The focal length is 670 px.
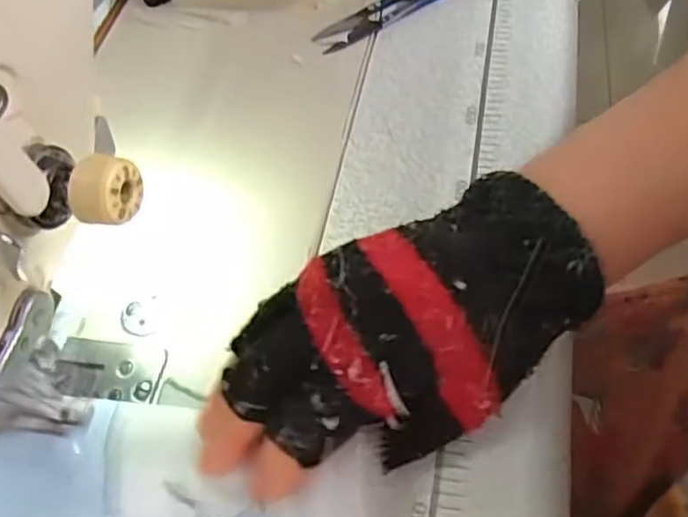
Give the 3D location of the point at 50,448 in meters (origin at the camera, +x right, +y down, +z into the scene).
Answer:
(-0.117, 0.076, 0.292)

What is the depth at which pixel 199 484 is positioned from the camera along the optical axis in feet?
0.886

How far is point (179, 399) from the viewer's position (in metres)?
0.293

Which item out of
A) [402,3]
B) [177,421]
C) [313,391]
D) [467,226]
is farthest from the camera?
[402,3]

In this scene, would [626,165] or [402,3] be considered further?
[402,3]

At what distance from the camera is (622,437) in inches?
15.98

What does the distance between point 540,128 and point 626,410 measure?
0.189m

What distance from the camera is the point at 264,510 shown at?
26.1cm

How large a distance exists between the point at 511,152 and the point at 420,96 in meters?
0.062

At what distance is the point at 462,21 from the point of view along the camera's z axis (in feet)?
1.271

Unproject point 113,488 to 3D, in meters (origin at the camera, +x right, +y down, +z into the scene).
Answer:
(-0.087, 0.087, 0.276)

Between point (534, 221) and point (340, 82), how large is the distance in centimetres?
16.8

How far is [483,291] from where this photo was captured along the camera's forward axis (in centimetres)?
23.2

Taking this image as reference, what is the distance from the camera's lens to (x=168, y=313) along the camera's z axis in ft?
1.051

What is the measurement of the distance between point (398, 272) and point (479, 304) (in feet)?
0.100

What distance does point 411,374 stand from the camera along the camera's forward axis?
22.4 centimetres

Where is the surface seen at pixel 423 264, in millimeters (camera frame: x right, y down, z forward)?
(29, 2, 238)

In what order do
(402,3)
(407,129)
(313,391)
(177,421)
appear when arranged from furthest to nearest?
1. (402,3)
2. (407,129)
3. (177,421)
4. (313,391)

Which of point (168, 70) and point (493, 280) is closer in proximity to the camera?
point (493, 280)

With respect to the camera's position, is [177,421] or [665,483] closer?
[177,421]

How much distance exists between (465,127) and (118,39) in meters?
0.236

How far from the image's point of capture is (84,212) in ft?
0.631

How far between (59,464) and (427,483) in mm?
147
